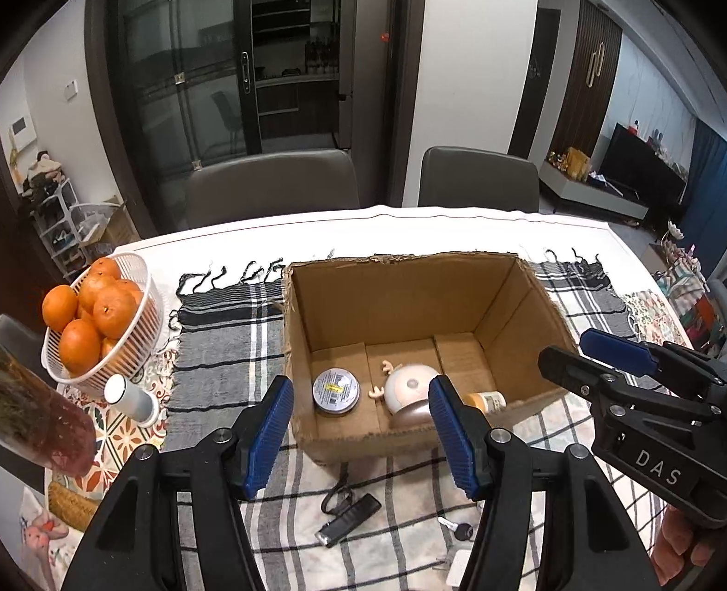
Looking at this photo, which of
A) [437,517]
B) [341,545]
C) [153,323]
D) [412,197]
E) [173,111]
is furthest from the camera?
[412,197]

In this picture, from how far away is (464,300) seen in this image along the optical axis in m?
0.31

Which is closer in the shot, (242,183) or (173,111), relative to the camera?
(242,183)

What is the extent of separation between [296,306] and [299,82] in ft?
10.34

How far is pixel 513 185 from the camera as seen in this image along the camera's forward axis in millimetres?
645

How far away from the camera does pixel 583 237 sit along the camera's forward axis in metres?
0.59

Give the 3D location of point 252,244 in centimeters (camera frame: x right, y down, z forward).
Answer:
(-20.3, -9.5, 49.1)

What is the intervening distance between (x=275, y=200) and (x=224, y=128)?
0.99 meters

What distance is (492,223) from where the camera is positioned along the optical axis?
57.5cm

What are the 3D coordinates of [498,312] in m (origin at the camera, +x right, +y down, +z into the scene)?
(0.160, 0.018, 0.309)

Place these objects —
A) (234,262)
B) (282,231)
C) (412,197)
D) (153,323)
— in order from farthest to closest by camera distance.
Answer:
1. (412,197)
2. (282,231)
3. (234,262)
4. (153,323)

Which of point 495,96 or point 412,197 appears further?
point 412,197

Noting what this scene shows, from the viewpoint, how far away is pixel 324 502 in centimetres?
22.7

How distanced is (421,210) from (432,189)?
0.08m

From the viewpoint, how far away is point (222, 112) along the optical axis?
3.419 ft

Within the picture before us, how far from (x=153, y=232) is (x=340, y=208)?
4.934ft

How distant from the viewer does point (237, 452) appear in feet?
0.23

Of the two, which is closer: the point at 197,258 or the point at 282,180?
the point at 197,258

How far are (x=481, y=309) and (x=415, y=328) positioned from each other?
86mm

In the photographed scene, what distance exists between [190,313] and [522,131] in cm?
336.6

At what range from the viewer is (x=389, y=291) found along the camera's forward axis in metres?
0.28

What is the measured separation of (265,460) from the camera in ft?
0.25

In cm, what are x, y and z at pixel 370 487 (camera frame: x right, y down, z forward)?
(0.7, 19.9, 24.7)
